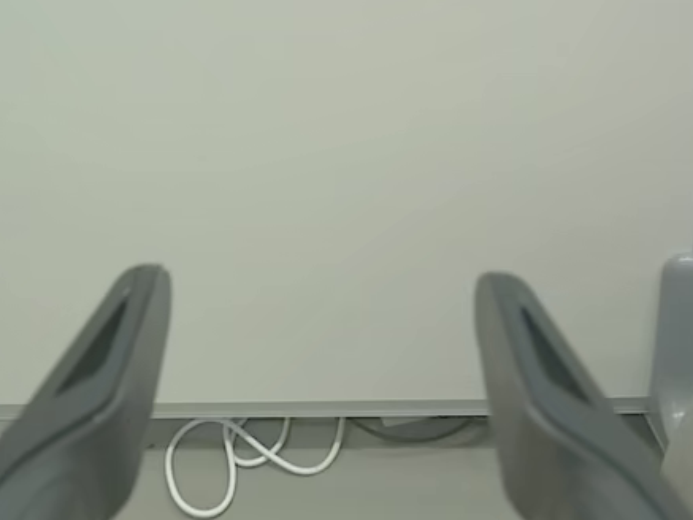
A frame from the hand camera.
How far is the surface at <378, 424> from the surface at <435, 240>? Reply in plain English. A straight line from the surface at <378, 424> to the surface at <435, 240> would be 279 mm long.
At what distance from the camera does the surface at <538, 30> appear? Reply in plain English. The surface at <538, 30> is at a depth of 628 mm.
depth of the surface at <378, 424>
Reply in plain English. The depth of the surface at <378, 424> is 901 mm.
